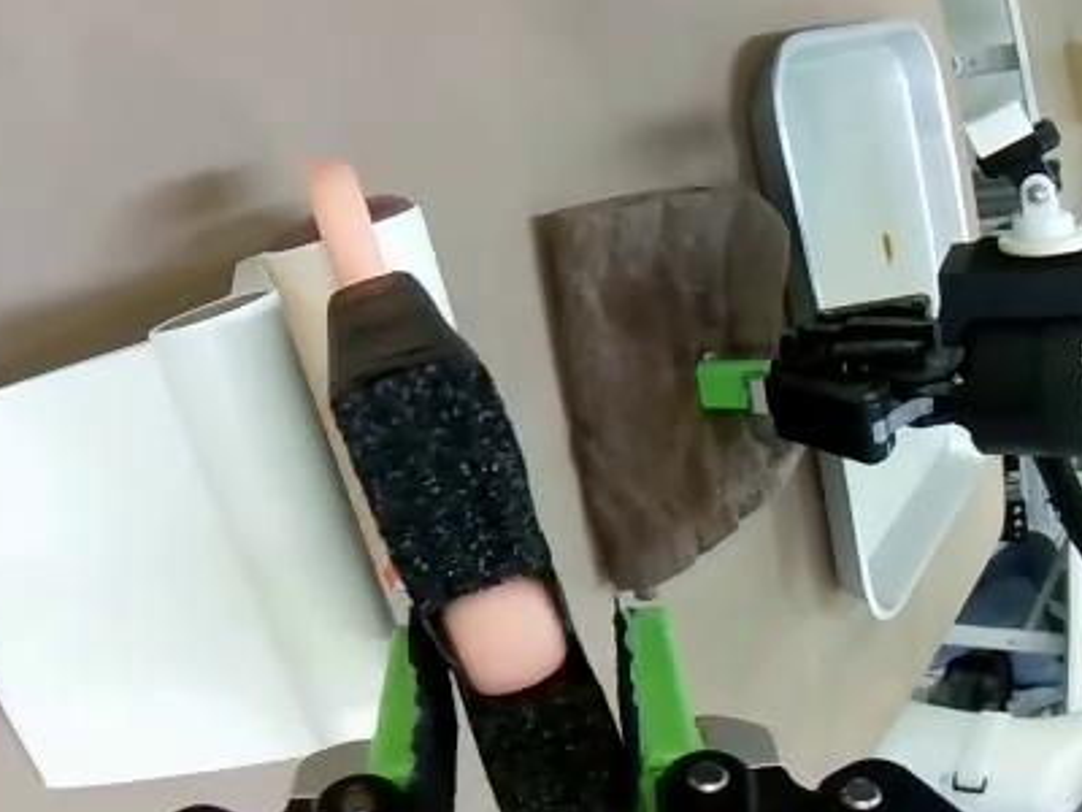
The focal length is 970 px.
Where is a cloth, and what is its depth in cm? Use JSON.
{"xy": [664, 280], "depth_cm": 41.7}
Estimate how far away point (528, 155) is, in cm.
36.6
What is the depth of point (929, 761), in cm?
82.7
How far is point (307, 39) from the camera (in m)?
0.29
